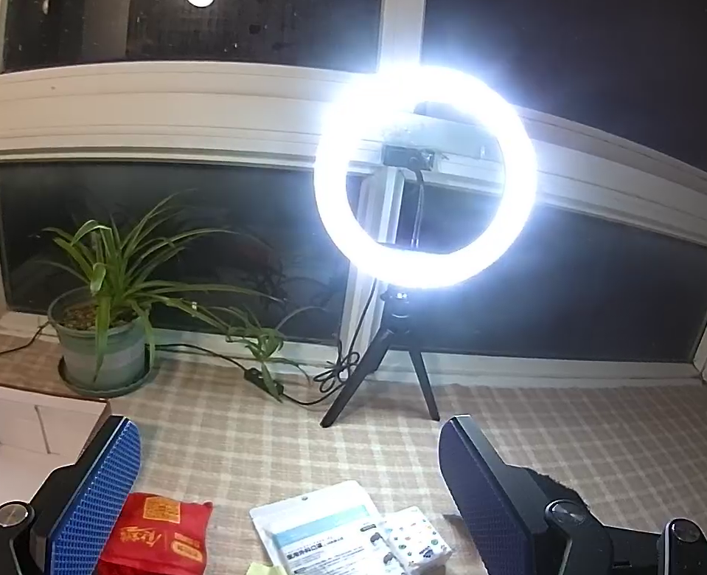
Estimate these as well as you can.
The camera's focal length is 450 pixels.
Query: How far off is the point at [402, 40] from the point at [679, 317] in mm?
Result: 840
Query: What's the depth of the point at [402, 40] in this frame in mm?
Result: 548
Query: How far does the point at [259, 502] lie from the point of view of this shot in mm?
Result: 459
Query: State how much farther from the camera the point at [679, 317] is than the point at [90, 263]. (in mm)
Result: 292
Query: How far back from the lens is the point at [522, 84] in mm?
Result: 626
